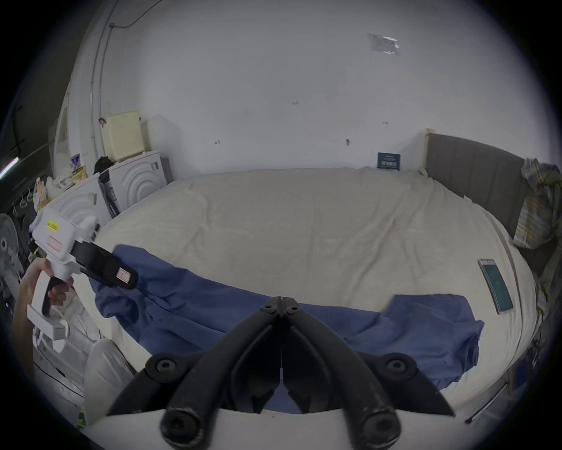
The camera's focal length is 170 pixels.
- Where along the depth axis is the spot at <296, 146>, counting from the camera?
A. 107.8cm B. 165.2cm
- A
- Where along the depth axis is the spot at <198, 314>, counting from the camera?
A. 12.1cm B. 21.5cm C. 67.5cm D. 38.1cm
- B
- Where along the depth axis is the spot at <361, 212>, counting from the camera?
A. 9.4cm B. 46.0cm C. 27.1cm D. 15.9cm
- B
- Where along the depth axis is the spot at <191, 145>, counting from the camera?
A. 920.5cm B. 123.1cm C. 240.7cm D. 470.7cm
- B
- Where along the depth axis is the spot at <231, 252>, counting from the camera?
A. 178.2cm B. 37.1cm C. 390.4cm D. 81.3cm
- B
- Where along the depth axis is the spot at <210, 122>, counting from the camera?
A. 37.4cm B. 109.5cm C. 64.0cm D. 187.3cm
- B
